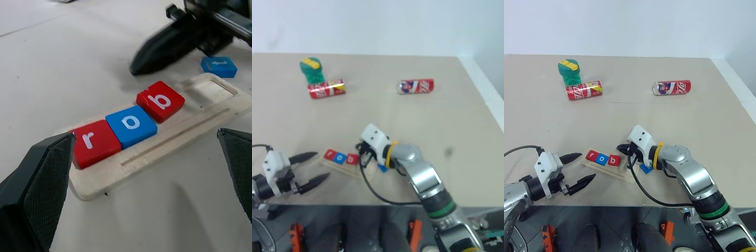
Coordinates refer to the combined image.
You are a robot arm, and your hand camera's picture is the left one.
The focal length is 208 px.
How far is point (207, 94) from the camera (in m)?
0.19
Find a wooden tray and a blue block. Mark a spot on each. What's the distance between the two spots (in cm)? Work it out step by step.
Wooden tray: at (207, 112), depth ~ 17.4 cm
Blue block: at (219, 65), depth ~ 21.6 cm
Gap across the image ~ 5.9 cm
Depth gap = 21.6 - 17.4 = 4.2 cm
Distance = sqrt(gap across the image**2 + depth gap**2) = sqrt(5.9**2 + 4.2**2) = 7.2 cm
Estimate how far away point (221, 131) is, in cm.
9.9
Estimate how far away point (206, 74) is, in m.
0.21
